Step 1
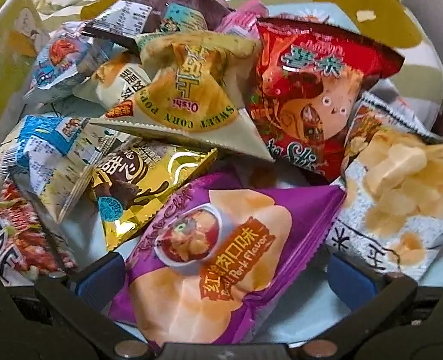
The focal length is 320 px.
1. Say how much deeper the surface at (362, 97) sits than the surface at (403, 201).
2.1 inches
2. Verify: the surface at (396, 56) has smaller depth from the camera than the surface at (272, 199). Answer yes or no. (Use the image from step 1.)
no
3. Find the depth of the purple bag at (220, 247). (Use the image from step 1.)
6.3 inches
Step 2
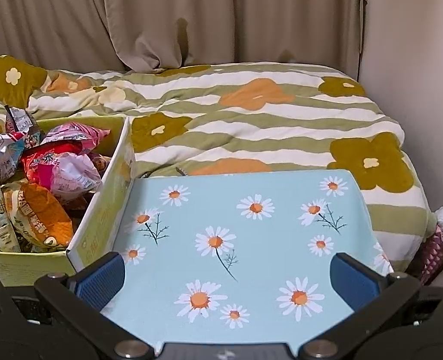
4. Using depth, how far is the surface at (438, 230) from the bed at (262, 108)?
28.6 inches
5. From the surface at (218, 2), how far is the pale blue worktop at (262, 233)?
49.4 inches
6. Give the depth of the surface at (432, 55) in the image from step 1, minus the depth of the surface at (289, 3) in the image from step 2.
-31.2 inches
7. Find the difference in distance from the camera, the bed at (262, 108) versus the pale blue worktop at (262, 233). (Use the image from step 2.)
25.0 inches
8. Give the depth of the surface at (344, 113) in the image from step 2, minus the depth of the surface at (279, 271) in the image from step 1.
35.8 inches
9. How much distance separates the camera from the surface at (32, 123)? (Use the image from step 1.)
9.1 inches
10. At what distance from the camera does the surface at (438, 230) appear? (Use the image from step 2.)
31.9 inches
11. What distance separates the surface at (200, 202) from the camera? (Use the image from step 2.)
21.3 inches
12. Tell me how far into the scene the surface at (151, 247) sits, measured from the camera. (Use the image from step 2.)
18.6 inches
